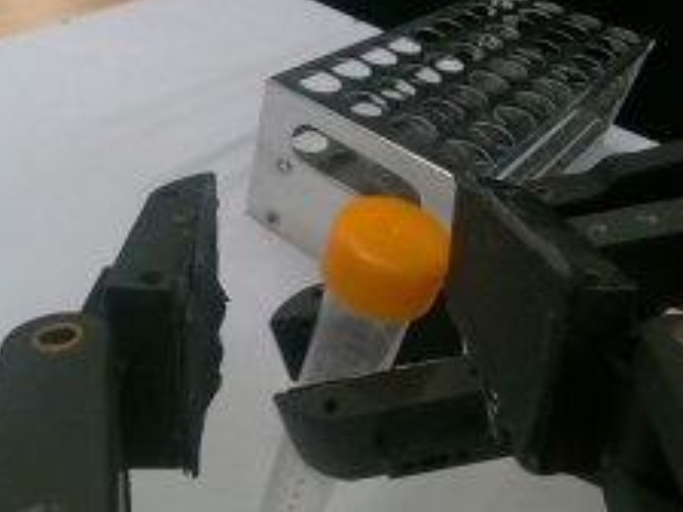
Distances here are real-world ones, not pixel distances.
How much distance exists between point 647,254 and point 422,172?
11.4 cm

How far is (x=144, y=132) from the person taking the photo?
357mm

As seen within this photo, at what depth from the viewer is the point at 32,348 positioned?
68 millimetres

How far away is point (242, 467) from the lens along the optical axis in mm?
222

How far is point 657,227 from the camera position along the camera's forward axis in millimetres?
148

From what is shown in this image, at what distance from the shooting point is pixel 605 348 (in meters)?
0.071

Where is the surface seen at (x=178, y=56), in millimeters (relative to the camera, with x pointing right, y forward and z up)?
(-110, 432, 135)

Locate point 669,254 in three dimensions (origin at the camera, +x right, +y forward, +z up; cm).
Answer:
(6.9, 15.0, 0.1)

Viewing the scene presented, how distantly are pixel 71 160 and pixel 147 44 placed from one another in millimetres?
147

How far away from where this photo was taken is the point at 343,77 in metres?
0.291

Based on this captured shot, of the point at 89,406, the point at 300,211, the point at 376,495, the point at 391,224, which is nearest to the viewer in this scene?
the point at 89,406

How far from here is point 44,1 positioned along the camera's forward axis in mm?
497

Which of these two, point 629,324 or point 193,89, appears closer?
point 629,324

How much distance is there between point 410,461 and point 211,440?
11.8 cm

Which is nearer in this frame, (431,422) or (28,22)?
(431,422)

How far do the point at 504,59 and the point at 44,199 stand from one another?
23.8 cm

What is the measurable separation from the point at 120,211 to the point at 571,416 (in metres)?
0.267

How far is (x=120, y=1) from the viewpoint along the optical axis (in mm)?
526

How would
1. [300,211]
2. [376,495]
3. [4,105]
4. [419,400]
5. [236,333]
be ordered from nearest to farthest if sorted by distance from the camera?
[419,400] → [376,495] → [236,333] → [300,211] → [4,105]

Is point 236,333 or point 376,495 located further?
point 236,333

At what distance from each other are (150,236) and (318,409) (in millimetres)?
52

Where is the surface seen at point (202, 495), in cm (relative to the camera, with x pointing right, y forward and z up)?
(-4.5, 21.2, -7.6)

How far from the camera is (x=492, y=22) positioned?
1.252ft
